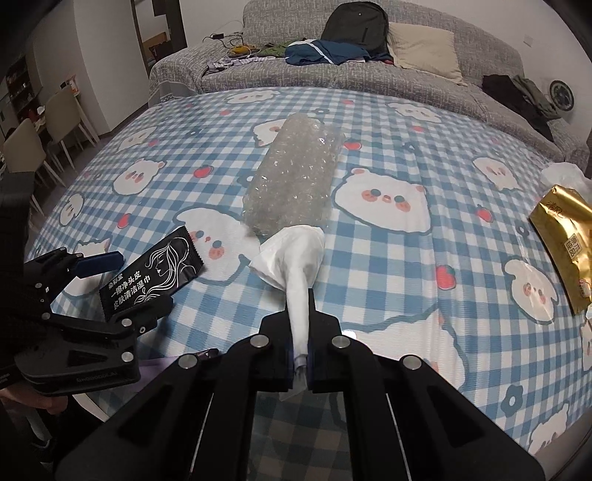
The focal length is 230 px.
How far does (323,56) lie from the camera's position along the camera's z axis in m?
0.787

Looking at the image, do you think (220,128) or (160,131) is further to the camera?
(160,131)

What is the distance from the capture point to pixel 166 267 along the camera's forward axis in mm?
169

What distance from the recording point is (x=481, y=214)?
0.648 feet

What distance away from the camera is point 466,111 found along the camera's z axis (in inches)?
24.83

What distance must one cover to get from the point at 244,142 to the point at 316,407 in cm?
30.2

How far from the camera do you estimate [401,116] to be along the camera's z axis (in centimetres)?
32.5

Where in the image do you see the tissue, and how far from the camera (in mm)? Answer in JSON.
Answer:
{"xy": [292, 255], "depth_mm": 132}

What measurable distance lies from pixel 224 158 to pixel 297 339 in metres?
0.243

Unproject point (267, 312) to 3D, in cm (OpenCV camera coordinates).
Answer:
(-2.4, 5.0, 15.3)

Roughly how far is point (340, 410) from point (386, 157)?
26.1 cm

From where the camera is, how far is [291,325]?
0.310 ft

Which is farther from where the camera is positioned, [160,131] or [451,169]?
[160,131]

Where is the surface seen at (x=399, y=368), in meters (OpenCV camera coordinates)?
(0.034, 0.044, 0.064)

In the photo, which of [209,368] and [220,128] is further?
[220,128]

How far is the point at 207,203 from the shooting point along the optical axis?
0.217m

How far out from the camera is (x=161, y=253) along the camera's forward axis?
17.5 centimetres

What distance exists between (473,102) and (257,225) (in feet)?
3.436
